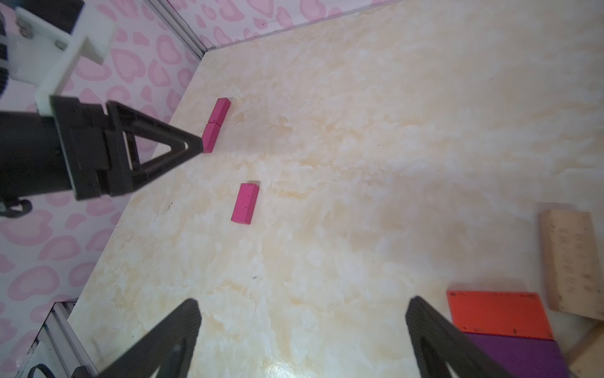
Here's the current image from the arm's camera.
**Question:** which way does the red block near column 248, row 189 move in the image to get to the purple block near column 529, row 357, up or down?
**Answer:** down

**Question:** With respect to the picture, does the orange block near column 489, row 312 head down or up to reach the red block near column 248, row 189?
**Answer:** up

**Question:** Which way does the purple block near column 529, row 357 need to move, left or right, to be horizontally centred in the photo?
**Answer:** left

